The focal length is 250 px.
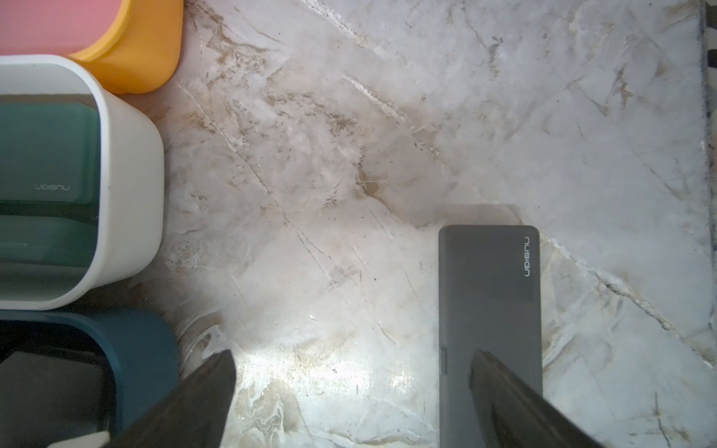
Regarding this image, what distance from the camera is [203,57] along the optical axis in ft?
0.78

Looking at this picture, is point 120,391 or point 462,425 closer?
point 120,391

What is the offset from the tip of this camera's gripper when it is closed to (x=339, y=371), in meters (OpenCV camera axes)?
(-0.012, 0.069, 0.121)

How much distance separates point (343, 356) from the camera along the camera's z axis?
8.53 inches

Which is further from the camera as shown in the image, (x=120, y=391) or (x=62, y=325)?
(x=62, y=325)

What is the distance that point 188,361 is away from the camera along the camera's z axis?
8.93 inches

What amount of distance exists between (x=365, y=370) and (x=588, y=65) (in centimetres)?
30.8

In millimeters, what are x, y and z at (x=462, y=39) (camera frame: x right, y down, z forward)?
(97, -151, 222)

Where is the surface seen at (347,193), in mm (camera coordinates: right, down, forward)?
(-5, -24, 223)

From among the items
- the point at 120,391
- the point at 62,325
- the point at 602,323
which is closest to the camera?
the point at 120,391

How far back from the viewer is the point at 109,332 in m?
0.17

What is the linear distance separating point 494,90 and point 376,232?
0.15m

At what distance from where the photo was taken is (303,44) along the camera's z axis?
0.23m

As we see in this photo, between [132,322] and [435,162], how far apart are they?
272mm

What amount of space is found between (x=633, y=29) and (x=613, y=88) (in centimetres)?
5.0

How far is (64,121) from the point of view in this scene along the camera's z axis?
18.1cm

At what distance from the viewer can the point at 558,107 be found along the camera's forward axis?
0.21m

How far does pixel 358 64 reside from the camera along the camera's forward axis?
22.8 centimetres

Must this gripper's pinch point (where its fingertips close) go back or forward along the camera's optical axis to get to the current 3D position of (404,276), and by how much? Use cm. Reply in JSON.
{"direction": "forward", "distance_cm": 12.2}

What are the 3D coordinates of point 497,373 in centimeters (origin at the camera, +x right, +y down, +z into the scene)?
(4.7, 4.6, 8.2)

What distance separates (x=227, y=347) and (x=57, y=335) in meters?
0.11

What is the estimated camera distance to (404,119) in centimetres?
22.3

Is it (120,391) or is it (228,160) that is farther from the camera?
(228,160)

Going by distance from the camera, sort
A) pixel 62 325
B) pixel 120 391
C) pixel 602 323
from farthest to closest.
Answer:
pixel 602 323 → pixel 62 325 → pixel 120 391

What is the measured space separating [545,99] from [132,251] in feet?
1.17

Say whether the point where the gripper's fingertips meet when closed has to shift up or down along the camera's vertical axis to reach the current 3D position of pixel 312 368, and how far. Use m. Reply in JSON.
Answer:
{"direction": "down", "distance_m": 0.068}

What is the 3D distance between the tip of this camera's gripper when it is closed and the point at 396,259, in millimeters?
130
